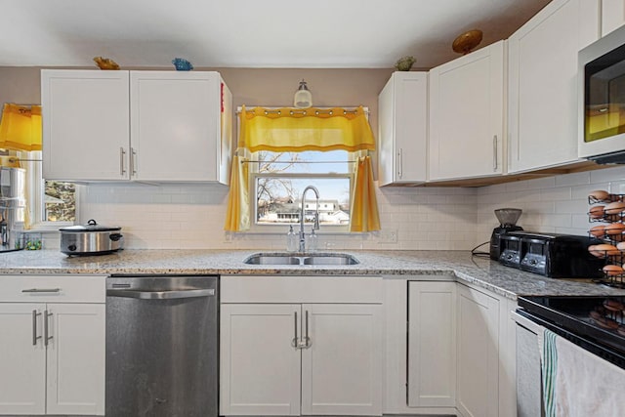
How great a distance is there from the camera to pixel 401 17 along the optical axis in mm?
1871

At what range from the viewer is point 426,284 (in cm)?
173

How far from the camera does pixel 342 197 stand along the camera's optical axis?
254 centimetres

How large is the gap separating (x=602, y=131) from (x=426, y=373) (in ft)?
4.54

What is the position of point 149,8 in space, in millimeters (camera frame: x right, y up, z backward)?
(-932, 1148, -1794)

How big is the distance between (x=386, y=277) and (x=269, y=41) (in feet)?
5.65

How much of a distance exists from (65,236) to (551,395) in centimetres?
262

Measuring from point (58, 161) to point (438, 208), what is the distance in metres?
2.73

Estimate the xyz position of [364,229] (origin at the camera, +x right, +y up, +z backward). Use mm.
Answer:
(403, -158, -2416)

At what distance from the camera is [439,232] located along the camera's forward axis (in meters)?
2.47

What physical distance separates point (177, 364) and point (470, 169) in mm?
1975

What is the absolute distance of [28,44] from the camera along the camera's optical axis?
2.18 m

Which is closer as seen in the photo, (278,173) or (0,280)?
(0,280)

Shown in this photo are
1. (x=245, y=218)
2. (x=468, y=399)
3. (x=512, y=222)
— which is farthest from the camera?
(x=245, y=218)

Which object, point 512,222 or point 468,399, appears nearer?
point 468,399

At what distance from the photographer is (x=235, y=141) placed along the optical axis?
2490mm

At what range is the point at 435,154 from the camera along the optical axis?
2041mm

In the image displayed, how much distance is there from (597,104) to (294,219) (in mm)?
1890

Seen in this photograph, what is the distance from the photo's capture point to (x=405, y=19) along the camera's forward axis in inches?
74.4

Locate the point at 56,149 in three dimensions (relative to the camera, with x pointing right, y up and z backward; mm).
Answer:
(-1685, 385, -2057)

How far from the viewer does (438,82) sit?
1998 millimetres

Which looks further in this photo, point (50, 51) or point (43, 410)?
point (50, 51)

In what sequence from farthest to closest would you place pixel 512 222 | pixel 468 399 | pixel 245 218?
pixel 245 218 → pixel 512 222 → pixel 468 399
